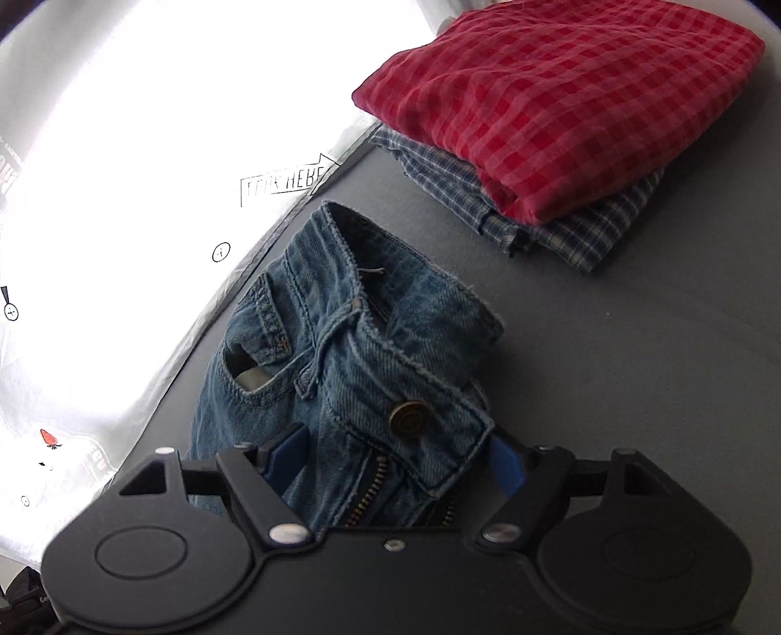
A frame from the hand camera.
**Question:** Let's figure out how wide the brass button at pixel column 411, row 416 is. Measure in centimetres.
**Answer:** 1.5 centimetres.

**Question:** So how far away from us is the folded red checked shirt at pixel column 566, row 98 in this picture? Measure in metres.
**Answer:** 0.117 metres.

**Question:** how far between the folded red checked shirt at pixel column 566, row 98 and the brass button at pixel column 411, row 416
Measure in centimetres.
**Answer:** 14.4 centimetres.

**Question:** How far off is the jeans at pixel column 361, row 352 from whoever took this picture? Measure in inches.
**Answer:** 5.1 inches.

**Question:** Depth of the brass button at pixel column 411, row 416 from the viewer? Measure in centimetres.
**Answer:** 11.9 centimetres.

